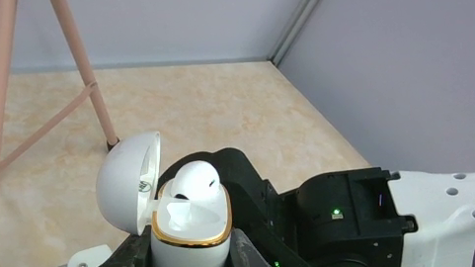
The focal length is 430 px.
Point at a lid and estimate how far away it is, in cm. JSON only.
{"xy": [126, 179], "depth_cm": 11.7}
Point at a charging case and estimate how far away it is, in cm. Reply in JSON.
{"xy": [191, 223], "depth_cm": 11.4}
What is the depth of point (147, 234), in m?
0.13
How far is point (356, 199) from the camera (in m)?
0.29
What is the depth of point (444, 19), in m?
0.76
